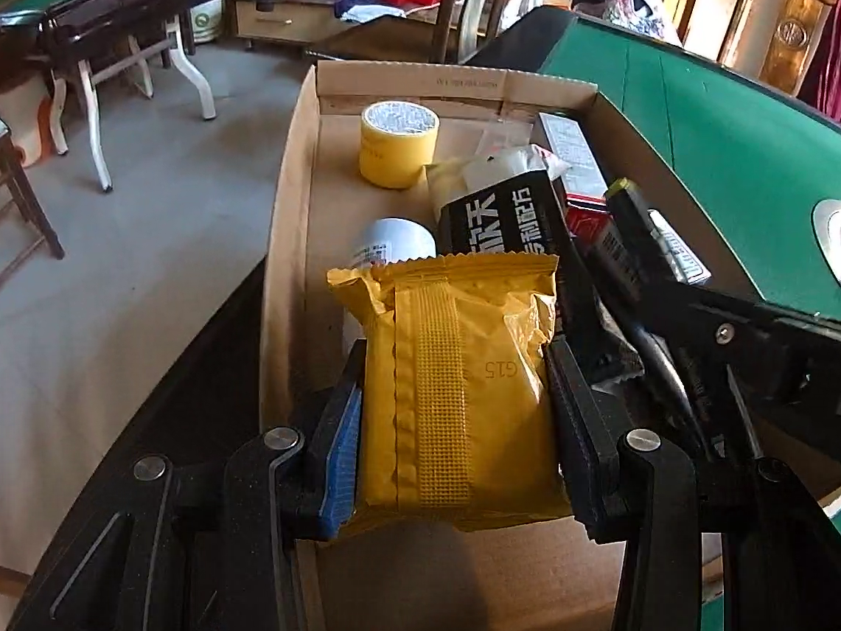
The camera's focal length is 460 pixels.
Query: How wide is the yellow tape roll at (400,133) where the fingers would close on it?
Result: Close to 38 mm.
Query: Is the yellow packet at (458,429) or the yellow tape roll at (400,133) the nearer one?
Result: The yellow packet is in front.
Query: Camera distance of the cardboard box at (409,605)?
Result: Roughly 112 mm.
